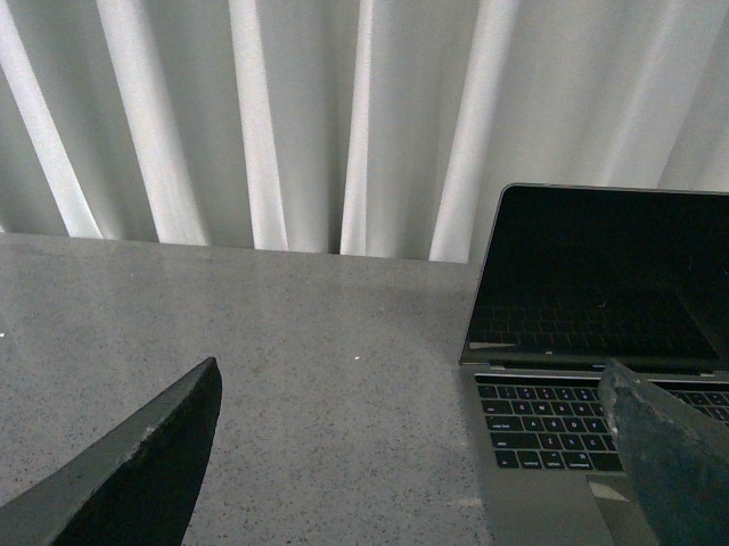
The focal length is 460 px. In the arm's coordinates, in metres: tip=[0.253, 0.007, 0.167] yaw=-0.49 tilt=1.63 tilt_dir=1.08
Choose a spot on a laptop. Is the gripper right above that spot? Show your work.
Laptop: at (547, 454)
Where the gripper would land: below the image
Error right in the image ≈ 0.152 m
Error up in the image ≈ 0.190 m
Image right, in the arm's axes = (cos(yaw), sin(yaw)) = (cos(-0.49), sin(-0.49)) = (0.882, -0.471)
Image up, in the arm's axes = (-sin(yaw), cos(yaw)) = (0.471, 0.882)
Move = error right × image right + error up × image up = 0.152 × (0.882, -0.471) + 0.190 × (0.471, 0.882) = (0.224, 0.096) m
Target = tip + move = (0.253, 0.007) + (0.224, 0.096) = (0.477, 0.103) m
Length of the move = √(0.224² + 0.096²) = 0.244 m
Lined up (within 0.02 m)? 0.244 ≥ 0.02, so no
